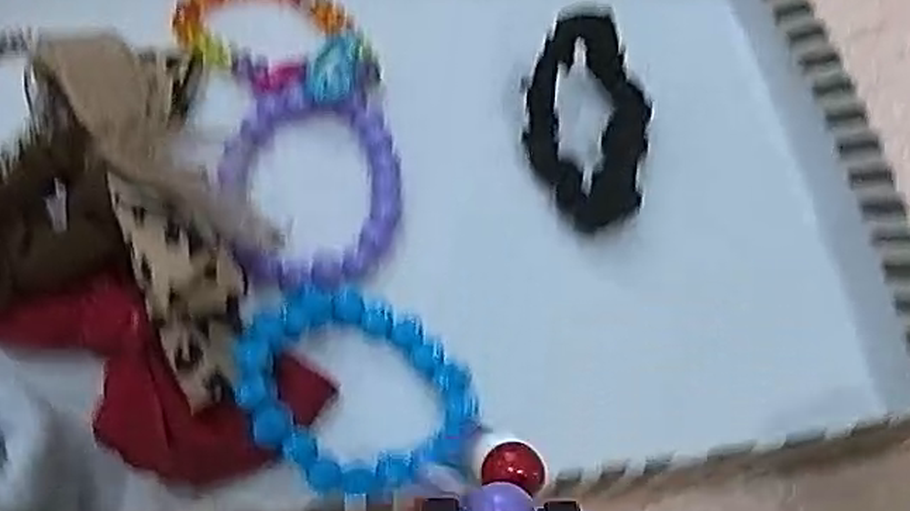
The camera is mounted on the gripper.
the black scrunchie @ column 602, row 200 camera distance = 26.3 cm
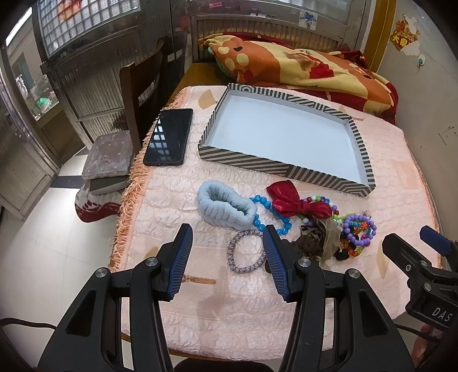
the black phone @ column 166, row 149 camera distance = 30.1 cm
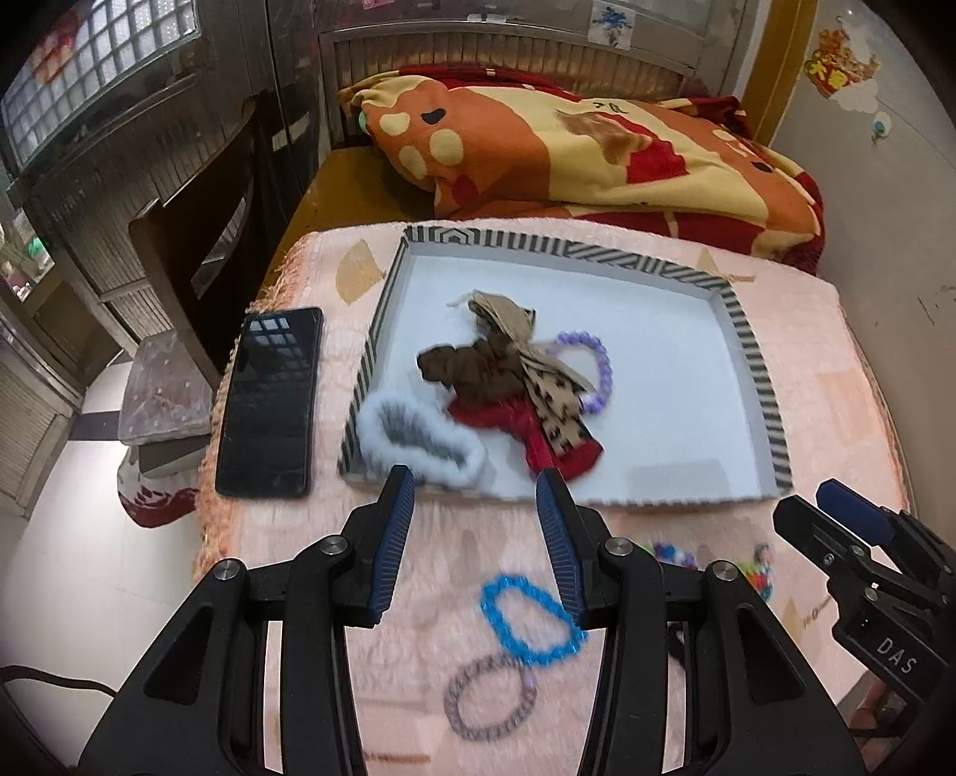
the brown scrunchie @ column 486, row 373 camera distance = 22.9 cm
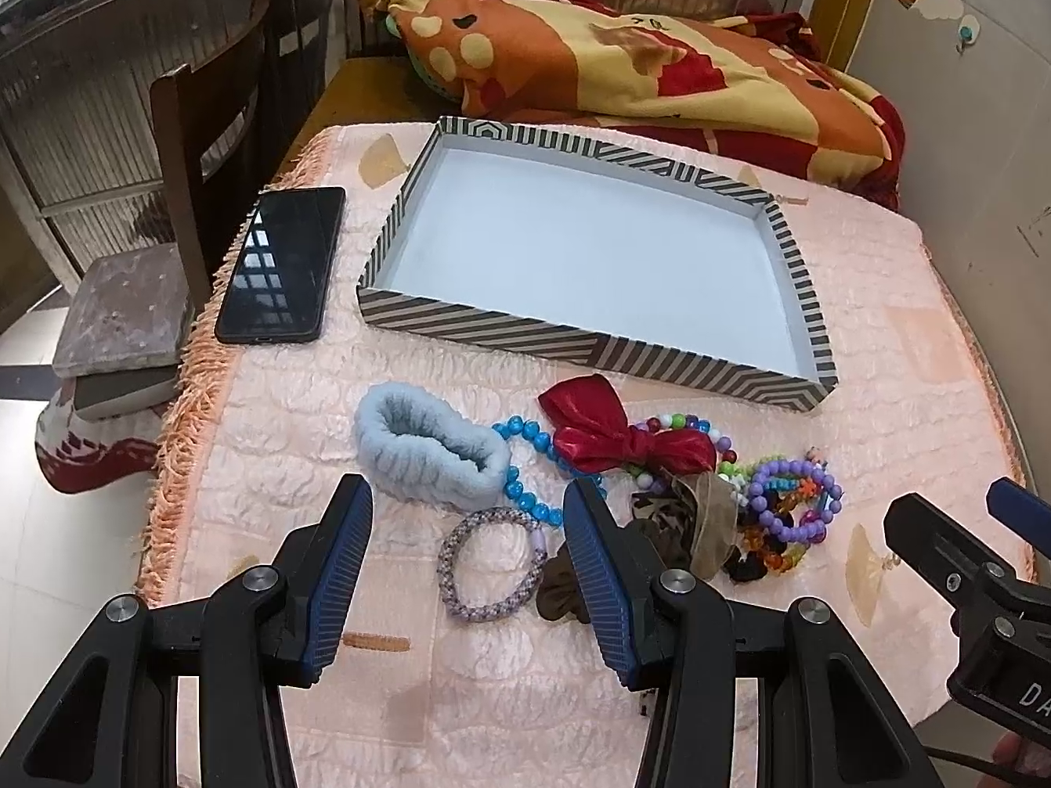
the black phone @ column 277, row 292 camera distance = 31.3 cm
